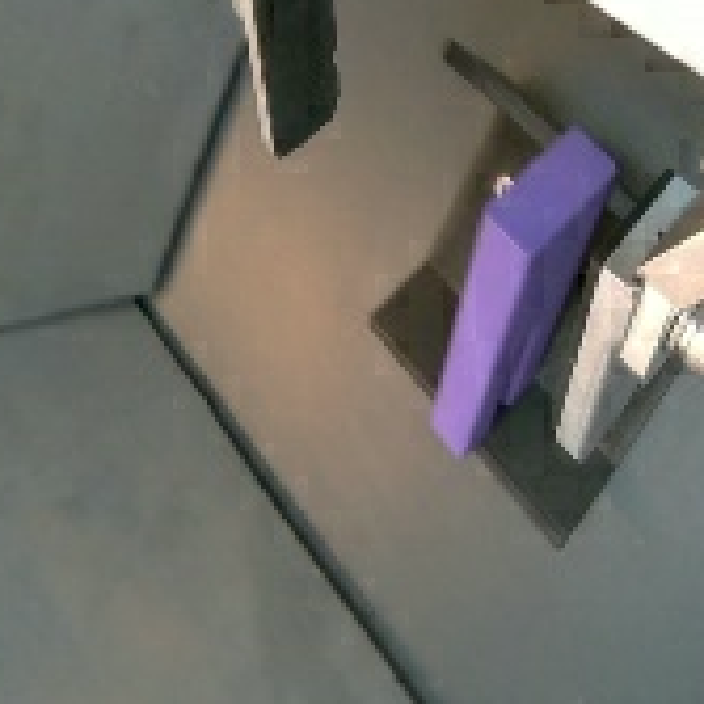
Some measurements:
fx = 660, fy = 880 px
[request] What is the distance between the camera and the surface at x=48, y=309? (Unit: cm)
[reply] 45.4 centimeters.
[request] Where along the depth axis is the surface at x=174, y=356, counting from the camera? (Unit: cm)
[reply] 45.3 centimeters.
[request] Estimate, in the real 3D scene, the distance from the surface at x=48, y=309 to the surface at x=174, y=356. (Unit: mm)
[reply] 87 millimeters.
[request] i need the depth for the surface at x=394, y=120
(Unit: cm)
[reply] 34.6 centimeters.
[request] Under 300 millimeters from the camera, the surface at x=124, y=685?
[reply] No.
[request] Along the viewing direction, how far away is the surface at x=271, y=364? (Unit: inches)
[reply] 15.9 inches.
